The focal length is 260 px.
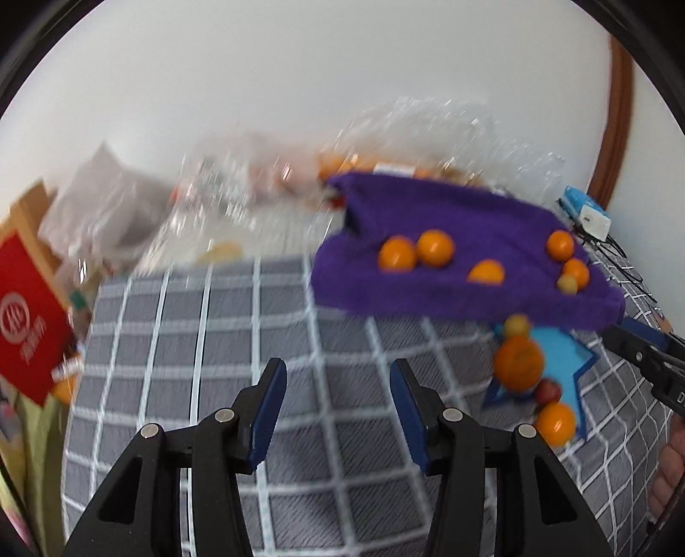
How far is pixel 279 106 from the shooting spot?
0.347m

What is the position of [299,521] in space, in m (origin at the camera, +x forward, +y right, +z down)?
(0.100, -0.020, 0.119)

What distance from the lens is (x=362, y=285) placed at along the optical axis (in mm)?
183

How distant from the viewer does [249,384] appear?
15.7 cm

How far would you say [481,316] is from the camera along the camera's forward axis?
0.190m

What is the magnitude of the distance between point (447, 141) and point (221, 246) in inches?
14.94

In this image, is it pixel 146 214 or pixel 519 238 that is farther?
pixel 146 214

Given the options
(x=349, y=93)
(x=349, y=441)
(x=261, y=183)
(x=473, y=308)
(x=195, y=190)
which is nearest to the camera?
(x=349, y=441)

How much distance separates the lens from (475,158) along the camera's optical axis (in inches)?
13.88

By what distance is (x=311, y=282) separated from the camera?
0.672 ft

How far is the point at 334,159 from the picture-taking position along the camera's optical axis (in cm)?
34.7

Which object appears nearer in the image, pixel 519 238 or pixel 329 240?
pixel 329 240

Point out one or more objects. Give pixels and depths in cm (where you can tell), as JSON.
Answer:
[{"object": "red box", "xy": [30, 317]}, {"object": "towel", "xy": [450, 223], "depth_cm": 29.4}, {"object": "grey checked blanket", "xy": [299, 342], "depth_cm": 18.1}]

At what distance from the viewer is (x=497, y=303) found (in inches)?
7.10

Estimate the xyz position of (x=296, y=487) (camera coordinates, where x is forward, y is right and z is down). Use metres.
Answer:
(0.114, -0.022, 0.104)

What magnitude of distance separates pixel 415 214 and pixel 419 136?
0.166 metres

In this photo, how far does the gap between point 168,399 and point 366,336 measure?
147mm

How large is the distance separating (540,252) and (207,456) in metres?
0.383
